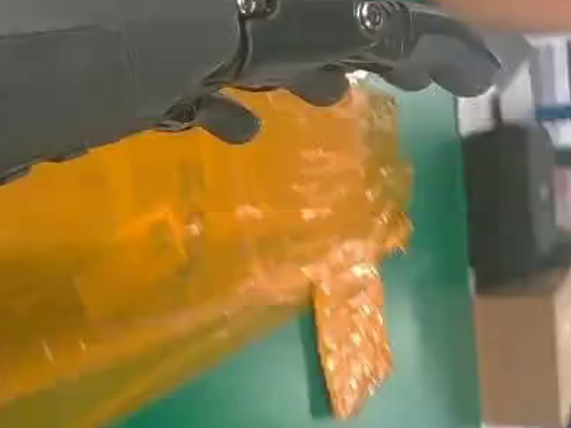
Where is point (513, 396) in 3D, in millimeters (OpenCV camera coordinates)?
(355, 285, 923)

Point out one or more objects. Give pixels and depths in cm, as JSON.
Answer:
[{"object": "crinkled yellow sheet", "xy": [167, 228], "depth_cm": 37.6}]

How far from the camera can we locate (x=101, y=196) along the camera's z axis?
0.336m

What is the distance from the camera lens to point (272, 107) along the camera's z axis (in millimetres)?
478

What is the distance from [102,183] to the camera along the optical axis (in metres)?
0.337

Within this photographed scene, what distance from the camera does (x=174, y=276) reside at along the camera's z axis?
378 mm

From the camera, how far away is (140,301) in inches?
13.96

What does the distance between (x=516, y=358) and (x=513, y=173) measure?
28.3cm

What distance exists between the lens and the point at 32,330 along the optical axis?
0.978 ft

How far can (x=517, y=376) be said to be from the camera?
3.009ft

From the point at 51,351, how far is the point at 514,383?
0.795 m

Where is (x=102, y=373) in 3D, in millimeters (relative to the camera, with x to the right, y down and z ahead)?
(-95, 84, 334)

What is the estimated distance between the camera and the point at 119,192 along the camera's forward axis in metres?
0.347
